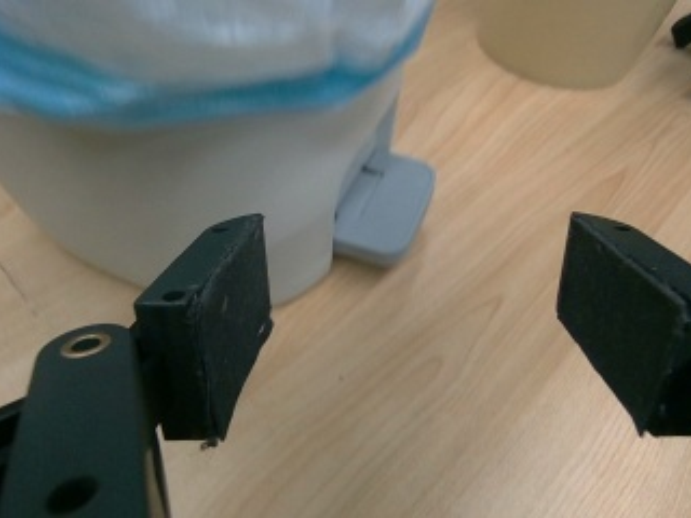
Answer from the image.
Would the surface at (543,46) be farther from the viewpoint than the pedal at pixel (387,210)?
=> yep
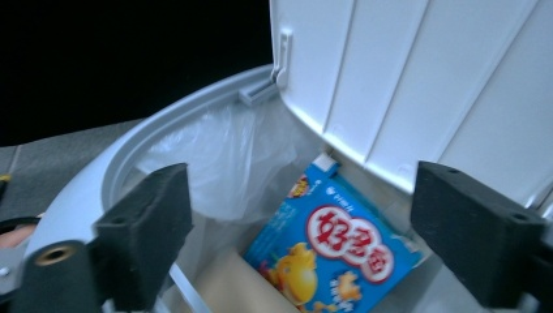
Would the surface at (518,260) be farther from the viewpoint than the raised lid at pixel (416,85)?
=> nope
